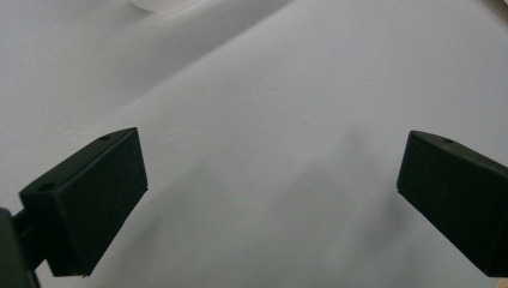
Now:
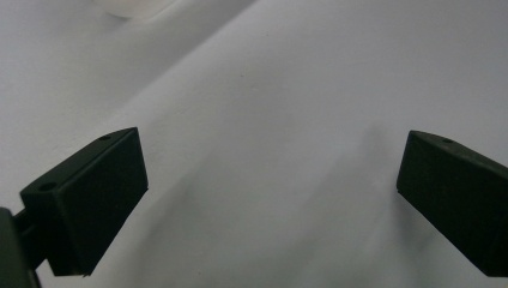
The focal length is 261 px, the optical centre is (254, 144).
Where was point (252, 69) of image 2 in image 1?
[269, 73]
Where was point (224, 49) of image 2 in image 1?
[244, 53]
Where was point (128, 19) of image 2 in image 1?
[151, 13]
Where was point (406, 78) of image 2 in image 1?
[407, 97]
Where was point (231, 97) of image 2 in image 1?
[249, 97]
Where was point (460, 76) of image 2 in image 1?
[452, 100]
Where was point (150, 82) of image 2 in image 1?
[170, 74]
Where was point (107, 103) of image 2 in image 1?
[125, 90]
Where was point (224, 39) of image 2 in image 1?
[244, 43]
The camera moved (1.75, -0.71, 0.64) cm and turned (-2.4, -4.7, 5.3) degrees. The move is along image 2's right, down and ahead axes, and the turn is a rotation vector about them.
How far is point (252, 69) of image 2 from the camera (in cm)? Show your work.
In image 1: (269, 73)
Lens distortion: small
With the camera's turn undone = (269, 73) rotated by (2.4, 4.7, -5.3) degrees = (284, 58)
Disparity in x = 284 − 252 = 32 px
Pixels from centre = 284 − 254 = 30 px
Depth = (focal length × move right − pixels from centre × move ahead) ÷ disparity = (261 × 1.75 − 30 × 0.64) ÷ 32 = (456.75 − 19.2) ÷ 32 = 437.55 ÷ 32 = 13.7 cm
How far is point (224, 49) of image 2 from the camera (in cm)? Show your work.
In image 1: (244, 53)
Lens distortion: small
With the camera's turn undone = (244, 53) rotated by (2.4, 4.7, -5.3) degrees = (256, 41)
Disparity in x = 256 − 224 = 32 px
Pixels from centre = 256 − 254 = 2 px
Depth = (focal length × move right − pixels from centre × move ahead) ÷ disparity = (261 × 1.75 − 2 × 0.64) ÷ 32 = (456.75 − 1.28) ÷ 32 = 455.47 ÷ 32 = 14.2 cm
